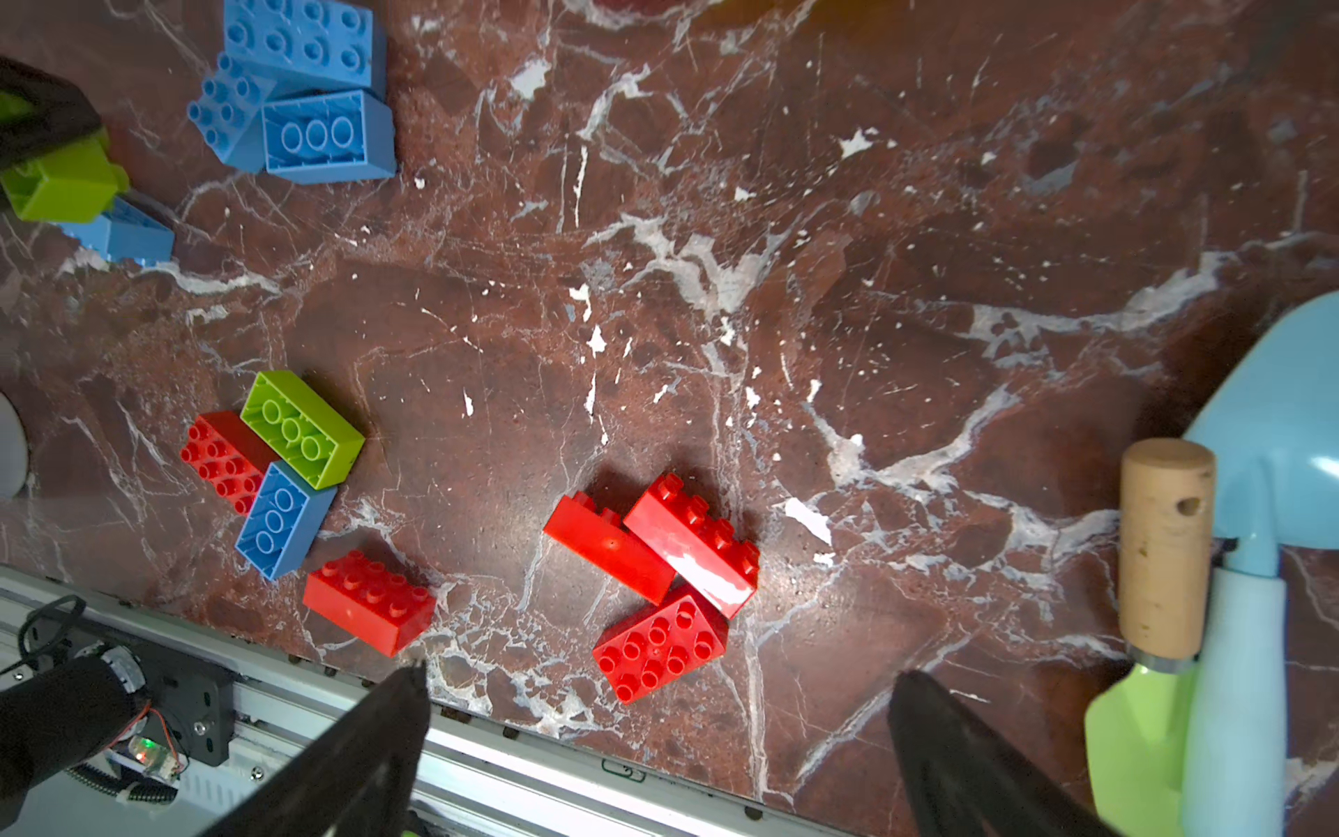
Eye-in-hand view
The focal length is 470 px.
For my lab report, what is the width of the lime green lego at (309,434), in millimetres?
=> Around 40 millimetres across.
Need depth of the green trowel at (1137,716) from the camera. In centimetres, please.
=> The green trowel at (1137,716) sits about 19.8 centimetres away.
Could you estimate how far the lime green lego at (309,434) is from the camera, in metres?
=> About 0.274 metres.
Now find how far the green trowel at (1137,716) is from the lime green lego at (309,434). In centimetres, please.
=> Estimated: 42.4 centimetres.
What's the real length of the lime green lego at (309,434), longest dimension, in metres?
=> It measures roughly 0.071 metres.
